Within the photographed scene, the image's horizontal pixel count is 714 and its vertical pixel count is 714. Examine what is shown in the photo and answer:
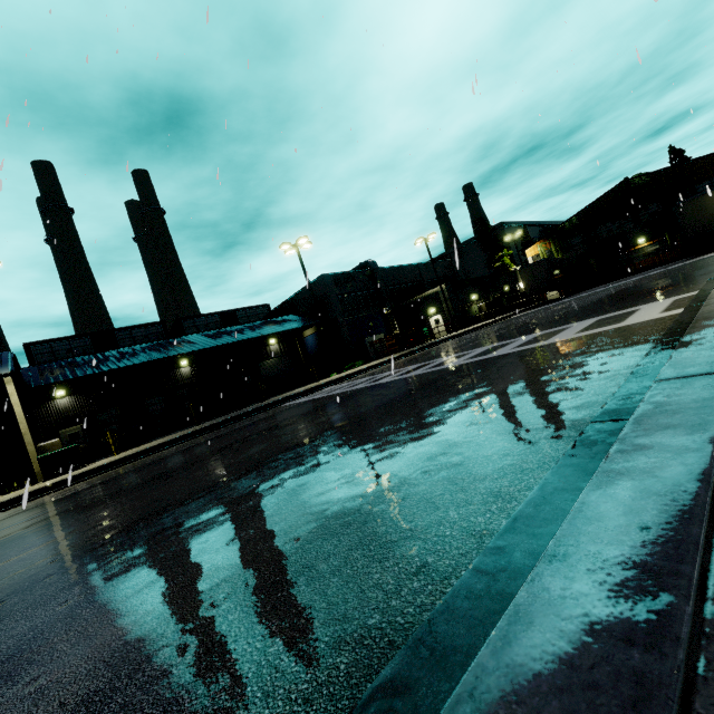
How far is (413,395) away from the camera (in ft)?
21.2

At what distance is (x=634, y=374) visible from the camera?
121 inches

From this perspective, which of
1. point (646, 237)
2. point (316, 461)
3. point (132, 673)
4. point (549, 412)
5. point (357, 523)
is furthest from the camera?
point (646, 237)

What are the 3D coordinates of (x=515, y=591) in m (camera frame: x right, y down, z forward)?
(0.52, 0.77, 1.17)

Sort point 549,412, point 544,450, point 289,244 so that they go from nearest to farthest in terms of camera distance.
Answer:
point 544,450, point 549,412, point 289,244

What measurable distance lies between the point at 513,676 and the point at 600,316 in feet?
33.7

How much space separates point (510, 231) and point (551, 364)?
7202 centimetres

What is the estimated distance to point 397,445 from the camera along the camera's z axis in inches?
141

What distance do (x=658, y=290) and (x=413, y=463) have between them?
1173cm

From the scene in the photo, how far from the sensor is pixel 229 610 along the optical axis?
174cm

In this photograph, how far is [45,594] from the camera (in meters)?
2.79

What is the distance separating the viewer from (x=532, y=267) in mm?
34531

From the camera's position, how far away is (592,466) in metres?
1.79

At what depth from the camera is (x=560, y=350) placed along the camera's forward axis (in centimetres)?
591

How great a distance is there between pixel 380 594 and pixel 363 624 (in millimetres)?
156

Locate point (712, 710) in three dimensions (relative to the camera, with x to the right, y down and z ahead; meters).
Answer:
(0.55, 0.55, 0.56)

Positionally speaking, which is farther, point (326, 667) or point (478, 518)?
point (478, 518)

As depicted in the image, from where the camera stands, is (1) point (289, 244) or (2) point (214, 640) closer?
(2) point (214, 640)

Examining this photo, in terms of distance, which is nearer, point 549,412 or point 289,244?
point 549,412

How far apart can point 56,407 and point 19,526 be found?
2644 cm

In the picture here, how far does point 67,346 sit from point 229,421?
25266 millimetres

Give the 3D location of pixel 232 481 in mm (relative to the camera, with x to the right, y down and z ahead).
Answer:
(-1563, 1563, 4484)

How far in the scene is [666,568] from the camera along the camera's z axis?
806 millimetres
